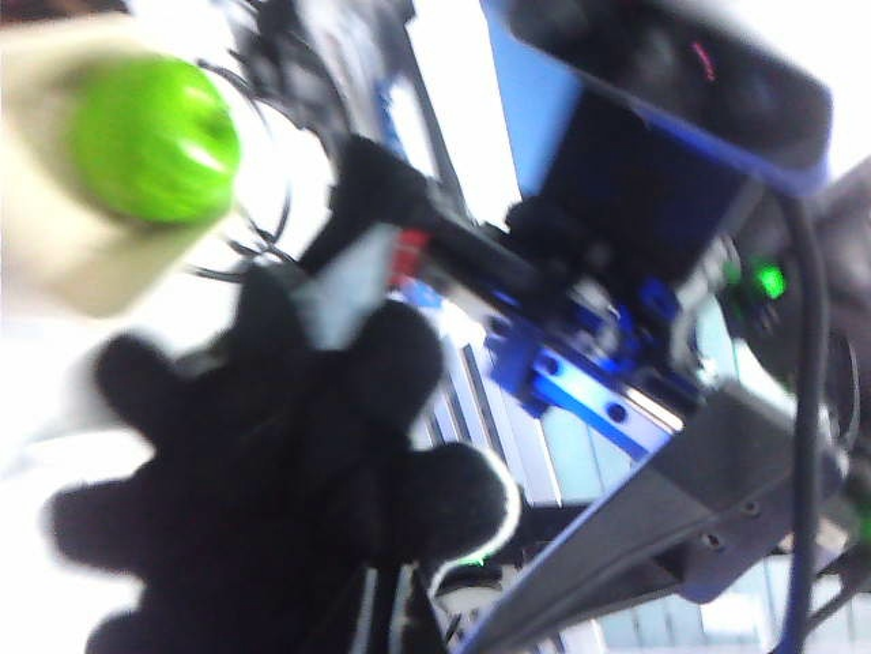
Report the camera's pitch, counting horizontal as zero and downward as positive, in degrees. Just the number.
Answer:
20
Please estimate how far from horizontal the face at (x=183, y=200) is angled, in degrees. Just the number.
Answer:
68
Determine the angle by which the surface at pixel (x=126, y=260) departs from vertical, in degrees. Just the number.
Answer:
16
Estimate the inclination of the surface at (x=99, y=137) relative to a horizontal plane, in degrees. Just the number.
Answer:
89
